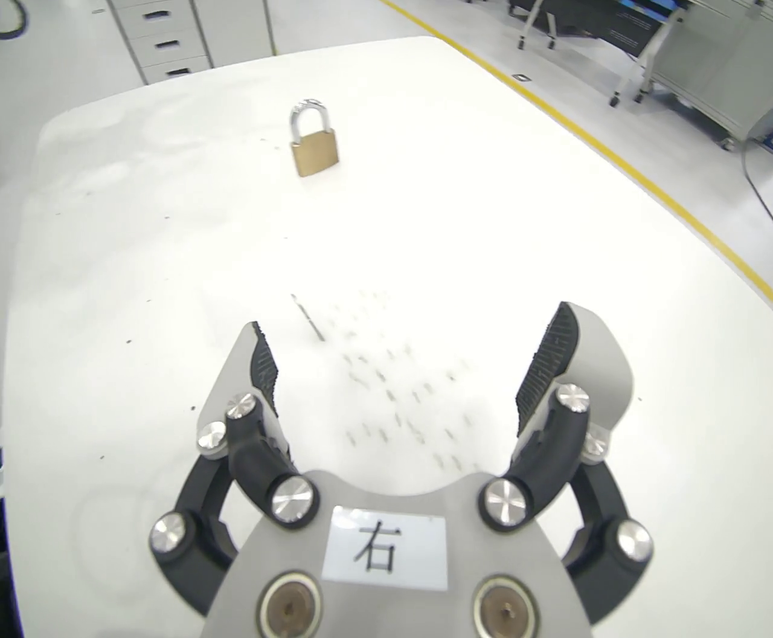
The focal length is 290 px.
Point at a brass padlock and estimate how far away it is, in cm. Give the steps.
Location: (315, 151)
Opposite edges: (292, 141), (333, 130)
Size in pixels = sqrt((333 - 292)^2 + (141 - 130)^2) = 42 px
Physical size ≈ 4.1 cm
Depth = focal length * physical size / size in pixels = 290 * 4.1 / 42 = 28.3 cm
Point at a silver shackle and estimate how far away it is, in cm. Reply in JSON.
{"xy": [304, 105], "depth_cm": 24.7}
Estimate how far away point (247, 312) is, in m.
0.206
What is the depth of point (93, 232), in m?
0.244
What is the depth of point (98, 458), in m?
0.156
